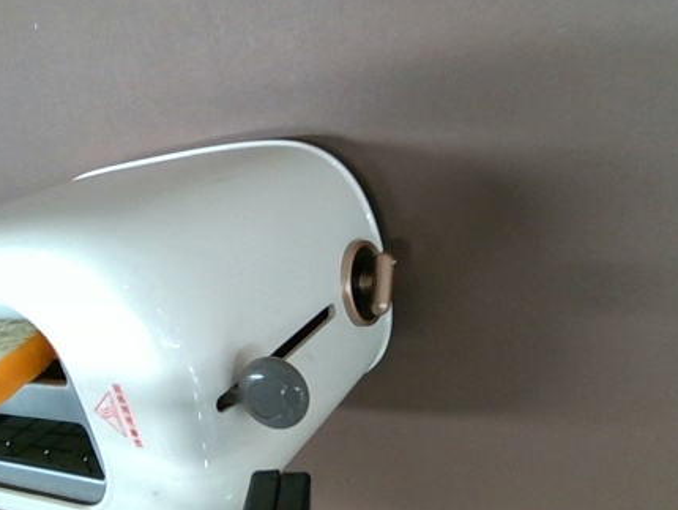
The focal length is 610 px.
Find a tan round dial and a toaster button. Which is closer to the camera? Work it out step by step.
Tan round dial: at (368, 285), depth ~ 27.7 cm
Toaster button: at (273, 392), depth ~ 19.1 cm
Comparison: 19.1 < 27.7
Closer to the camera: toaster button
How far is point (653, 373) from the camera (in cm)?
27.6
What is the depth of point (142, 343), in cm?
18.5
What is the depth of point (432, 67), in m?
0.270
